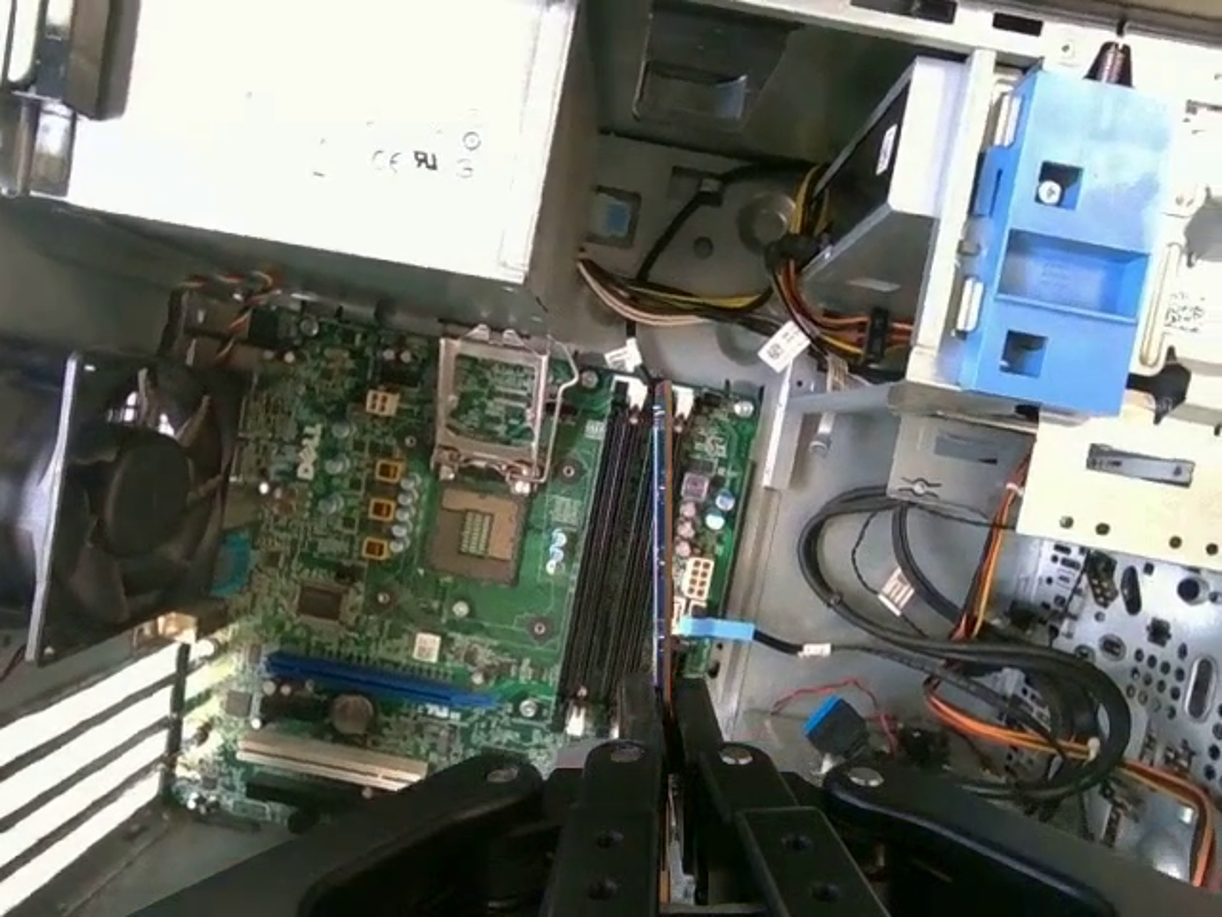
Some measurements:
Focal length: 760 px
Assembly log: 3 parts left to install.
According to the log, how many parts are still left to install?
3 parts
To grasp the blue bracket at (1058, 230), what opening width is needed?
Roughly 4.6 cm.
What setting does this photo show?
Inside an open desktop computer
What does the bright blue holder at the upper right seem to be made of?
It seems to be made of plastic.
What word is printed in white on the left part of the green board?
DELL
